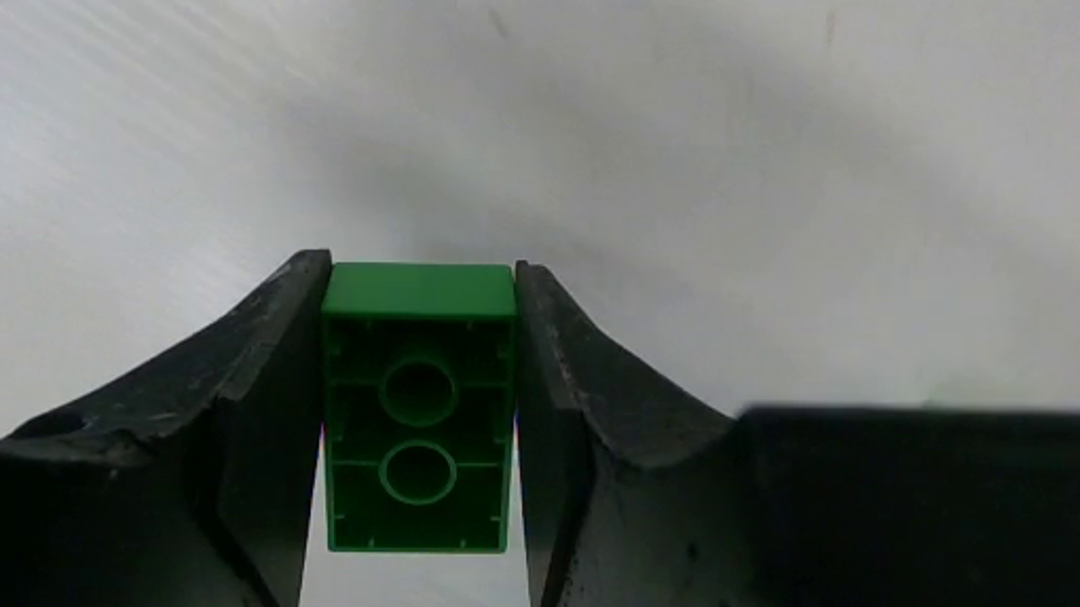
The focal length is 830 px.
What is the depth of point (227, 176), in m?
0.21
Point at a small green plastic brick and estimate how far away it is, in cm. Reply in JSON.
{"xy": [419, 337], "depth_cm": 13.3}
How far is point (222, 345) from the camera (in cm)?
10.0
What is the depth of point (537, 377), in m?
0.10
